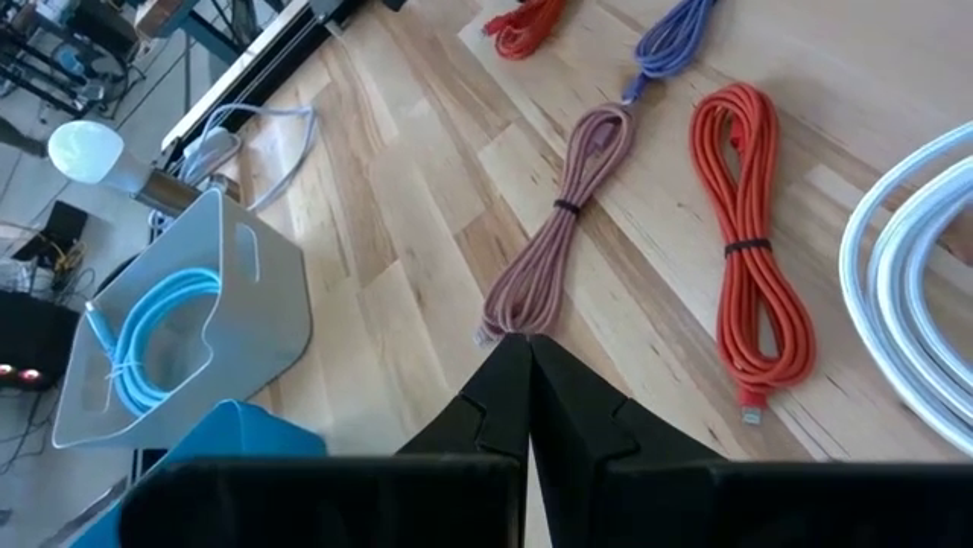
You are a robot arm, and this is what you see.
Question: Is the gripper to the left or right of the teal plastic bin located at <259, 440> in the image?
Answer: Right

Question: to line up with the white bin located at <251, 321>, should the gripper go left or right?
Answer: Left

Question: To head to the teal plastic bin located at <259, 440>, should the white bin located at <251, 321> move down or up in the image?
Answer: Down

